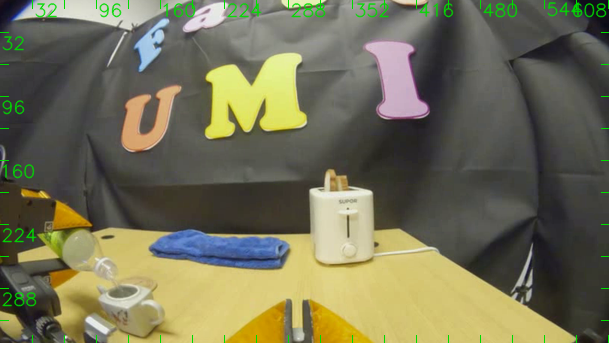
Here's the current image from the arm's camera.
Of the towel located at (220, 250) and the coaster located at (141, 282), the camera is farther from the towel.
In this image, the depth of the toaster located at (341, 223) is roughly 45.3 centimetres.
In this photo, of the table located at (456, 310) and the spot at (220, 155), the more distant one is the spot at (220, 155).
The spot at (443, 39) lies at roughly 59.3 centimetres from the camera.
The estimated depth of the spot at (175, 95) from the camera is 82.0 centimetres.
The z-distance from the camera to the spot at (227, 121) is 76.9 centimetres.
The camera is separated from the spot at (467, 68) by 57.3 centimetres.
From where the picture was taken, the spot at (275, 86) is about 74.5 centimetres away.
